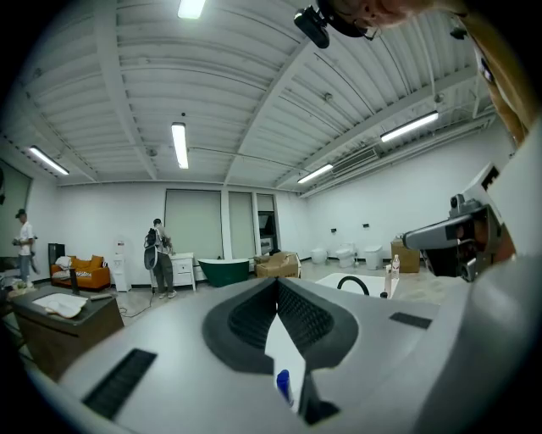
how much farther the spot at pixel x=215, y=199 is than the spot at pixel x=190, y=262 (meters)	1.11
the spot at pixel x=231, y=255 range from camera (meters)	3.43
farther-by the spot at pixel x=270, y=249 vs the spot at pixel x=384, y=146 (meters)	1.93
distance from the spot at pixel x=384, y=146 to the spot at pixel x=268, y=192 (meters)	3.68
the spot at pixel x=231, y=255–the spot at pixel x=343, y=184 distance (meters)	4.08
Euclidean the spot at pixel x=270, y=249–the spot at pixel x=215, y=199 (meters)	2.40
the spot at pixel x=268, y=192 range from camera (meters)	4.39
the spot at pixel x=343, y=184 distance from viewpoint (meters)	3.78
